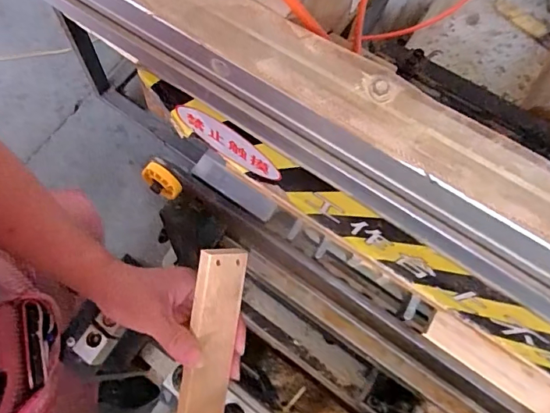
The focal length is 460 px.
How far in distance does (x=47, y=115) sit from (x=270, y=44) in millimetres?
1407

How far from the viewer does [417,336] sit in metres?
0.468

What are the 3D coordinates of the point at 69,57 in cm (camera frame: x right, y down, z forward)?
(-72.4, -52.3, 146.2)

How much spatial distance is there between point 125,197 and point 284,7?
123.6cm

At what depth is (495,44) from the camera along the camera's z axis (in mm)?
721

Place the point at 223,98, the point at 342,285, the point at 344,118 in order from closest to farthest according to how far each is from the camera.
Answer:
the point at 344,118
the point at 223,98
the point at 342,285

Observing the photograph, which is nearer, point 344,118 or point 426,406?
point 344,118

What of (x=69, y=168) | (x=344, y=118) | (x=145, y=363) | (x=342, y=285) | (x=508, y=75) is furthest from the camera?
(x=69, y=168)

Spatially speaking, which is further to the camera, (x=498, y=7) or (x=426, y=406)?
(x=498, y=7)

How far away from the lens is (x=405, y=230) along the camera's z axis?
32.4 centimetres

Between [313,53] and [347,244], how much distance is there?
0.607ft

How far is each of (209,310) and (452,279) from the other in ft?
0.597

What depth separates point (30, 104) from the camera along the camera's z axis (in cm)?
140.0

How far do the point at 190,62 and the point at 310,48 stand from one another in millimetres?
85

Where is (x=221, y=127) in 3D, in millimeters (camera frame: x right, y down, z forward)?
(-44, -64, 356)

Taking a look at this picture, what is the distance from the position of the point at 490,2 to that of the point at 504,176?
636 mm

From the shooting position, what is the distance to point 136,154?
1.456 meters

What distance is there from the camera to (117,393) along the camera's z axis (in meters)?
1.201

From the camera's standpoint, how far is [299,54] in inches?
10.15

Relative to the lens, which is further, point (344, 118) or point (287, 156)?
point (287, 156)

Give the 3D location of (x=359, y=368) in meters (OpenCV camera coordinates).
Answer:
(0.137, 0.269, 0.860)

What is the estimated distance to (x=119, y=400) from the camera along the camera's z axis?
1.204 meters

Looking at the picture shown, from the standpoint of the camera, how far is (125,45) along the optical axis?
0.329 metres
